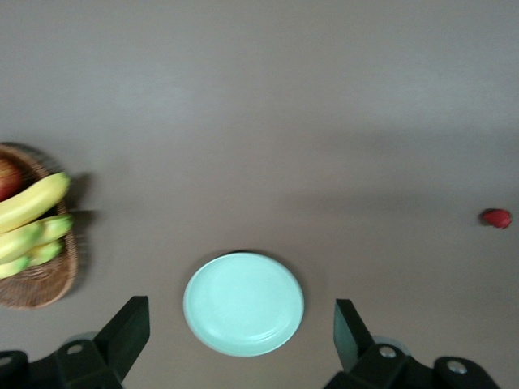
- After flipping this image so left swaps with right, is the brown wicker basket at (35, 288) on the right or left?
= right
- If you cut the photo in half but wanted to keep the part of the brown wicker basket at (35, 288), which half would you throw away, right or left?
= right
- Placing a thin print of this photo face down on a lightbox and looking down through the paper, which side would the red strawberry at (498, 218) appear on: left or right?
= left
